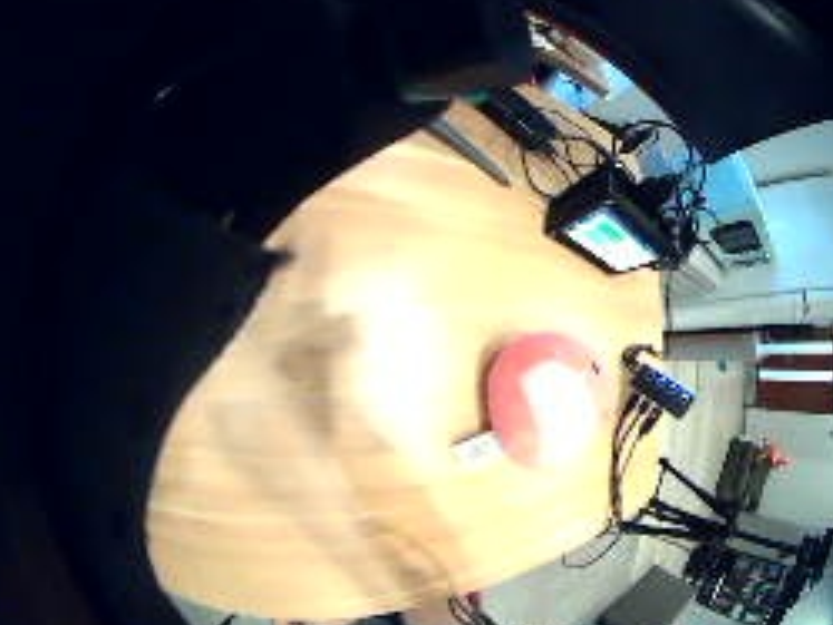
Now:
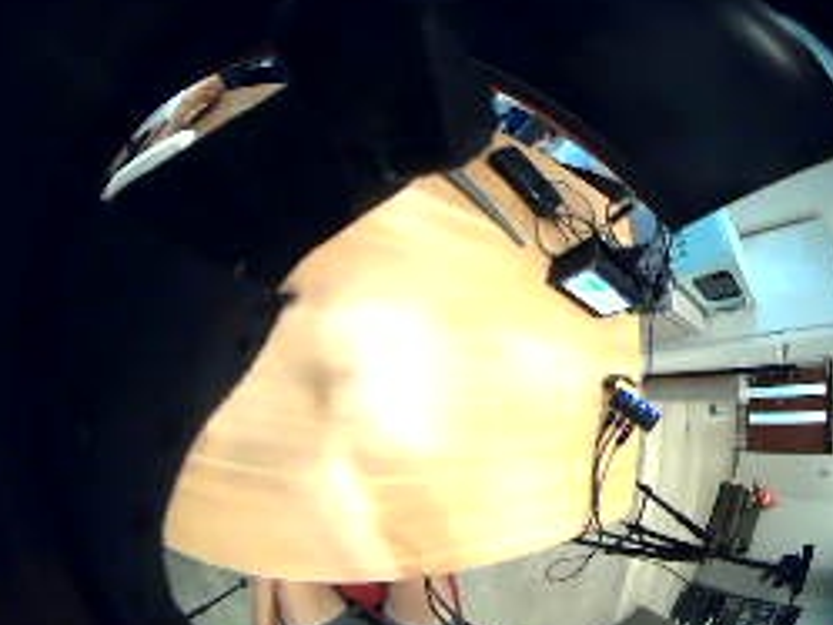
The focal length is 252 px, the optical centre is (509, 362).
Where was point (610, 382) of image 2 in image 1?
[630, 356]
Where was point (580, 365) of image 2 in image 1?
[595, 336]
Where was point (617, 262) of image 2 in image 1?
[637, 201]
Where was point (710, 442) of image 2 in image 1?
[721, 398]
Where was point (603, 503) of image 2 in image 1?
[625, 497]
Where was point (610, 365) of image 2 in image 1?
[630, 335]
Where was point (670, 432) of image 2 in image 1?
hidden
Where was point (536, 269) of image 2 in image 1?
[532, 216]
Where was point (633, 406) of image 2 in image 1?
[661, 388]
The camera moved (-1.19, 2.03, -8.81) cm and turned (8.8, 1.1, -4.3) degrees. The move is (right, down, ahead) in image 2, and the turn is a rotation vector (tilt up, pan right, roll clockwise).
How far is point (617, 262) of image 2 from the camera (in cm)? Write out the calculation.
Same point in image 1: (637, 201)
Lens distortion: too large to triangulate
Depth by eye ≈ 33.6 cm
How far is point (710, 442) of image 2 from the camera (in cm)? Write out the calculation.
Same point in image 1: (721, 398)
Lens distortion: too large to triangulate
Depth by eye ≈ 202.0 cm
